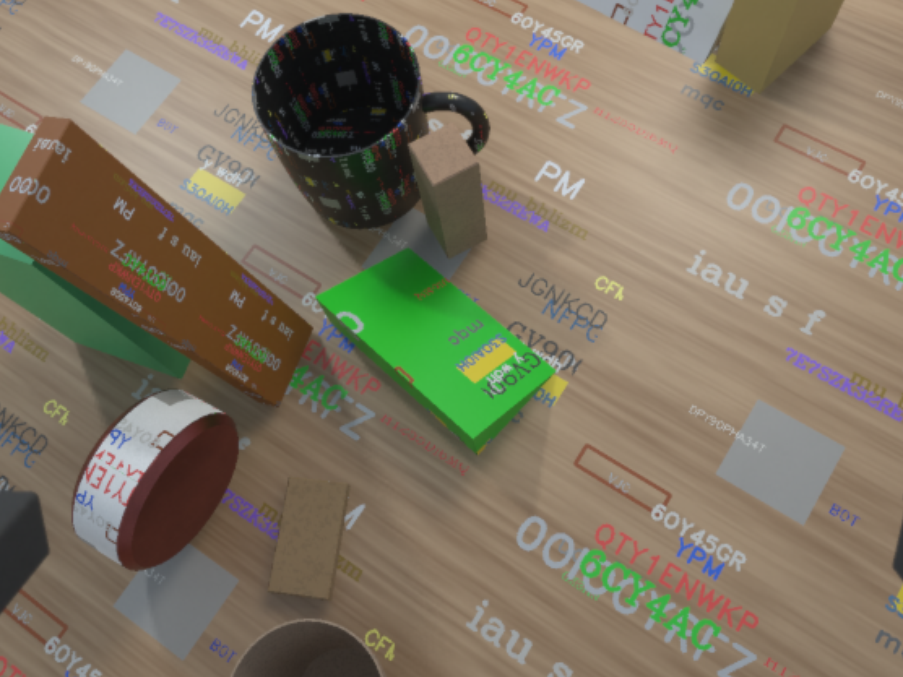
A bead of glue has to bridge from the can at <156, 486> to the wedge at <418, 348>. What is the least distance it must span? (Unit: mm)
73

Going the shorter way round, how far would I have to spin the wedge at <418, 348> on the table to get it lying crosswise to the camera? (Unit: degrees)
43

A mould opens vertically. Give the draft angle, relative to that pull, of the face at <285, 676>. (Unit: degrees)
10

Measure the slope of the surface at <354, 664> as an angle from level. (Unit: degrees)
0

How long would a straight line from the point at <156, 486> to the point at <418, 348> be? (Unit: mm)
144

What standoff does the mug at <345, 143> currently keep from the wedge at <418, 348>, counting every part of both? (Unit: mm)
19

